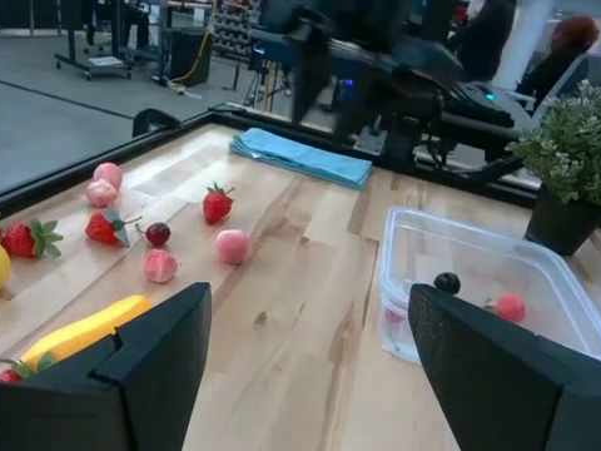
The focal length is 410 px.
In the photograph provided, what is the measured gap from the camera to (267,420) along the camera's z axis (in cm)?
26.1

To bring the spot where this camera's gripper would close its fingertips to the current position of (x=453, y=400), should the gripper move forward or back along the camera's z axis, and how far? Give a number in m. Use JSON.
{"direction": "back", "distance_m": 0.022}

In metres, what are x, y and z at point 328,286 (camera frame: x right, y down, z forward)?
(0.027, 0.060, 0.404)

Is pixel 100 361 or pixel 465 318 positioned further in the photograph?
pixel 465 318

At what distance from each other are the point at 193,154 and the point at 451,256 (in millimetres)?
403

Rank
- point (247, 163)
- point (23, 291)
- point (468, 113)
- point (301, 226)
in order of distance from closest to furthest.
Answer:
point (23, 291) < point (301, 226) < point (247, 163) < point (468, 113)

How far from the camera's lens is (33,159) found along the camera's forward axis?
210.7cm

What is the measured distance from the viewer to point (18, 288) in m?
0.314

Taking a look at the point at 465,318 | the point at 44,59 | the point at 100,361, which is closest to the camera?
the point at 100,361

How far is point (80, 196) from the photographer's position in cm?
45.7

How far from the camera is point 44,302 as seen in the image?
0.308 metres

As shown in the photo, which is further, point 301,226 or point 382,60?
point 301,226

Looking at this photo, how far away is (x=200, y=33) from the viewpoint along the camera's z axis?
3757 mm

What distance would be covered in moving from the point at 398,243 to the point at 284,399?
24.3 cm

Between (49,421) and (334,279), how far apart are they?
381mm

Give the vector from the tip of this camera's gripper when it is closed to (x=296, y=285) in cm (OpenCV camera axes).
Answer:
(-0.8, 3.8, 28.6)

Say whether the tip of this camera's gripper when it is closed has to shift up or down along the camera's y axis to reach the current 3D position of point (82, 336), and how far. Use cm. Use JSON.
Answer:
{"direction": "down", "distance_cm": 5.1}

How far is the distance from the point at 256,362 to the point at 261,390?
24 mm

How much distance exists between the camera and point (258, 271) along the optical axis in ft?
1.321

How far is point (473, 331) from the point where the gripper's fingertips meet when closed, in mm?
42

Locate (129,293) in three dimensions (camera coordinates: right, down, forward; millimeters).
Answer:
(-145, 58, 335)

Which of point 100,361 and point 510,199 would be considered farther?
point 510,199

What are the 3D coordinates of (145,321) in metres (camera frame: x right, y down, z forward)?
(-0.030, 0.019, 0.078)

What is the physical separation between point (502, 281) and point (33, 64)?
14.440ft

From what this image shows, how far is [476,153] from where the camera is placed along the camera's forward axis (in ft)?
2.802

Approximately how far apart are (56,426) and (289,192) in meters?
0.540

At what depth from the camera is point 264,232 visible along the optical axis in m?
0.472
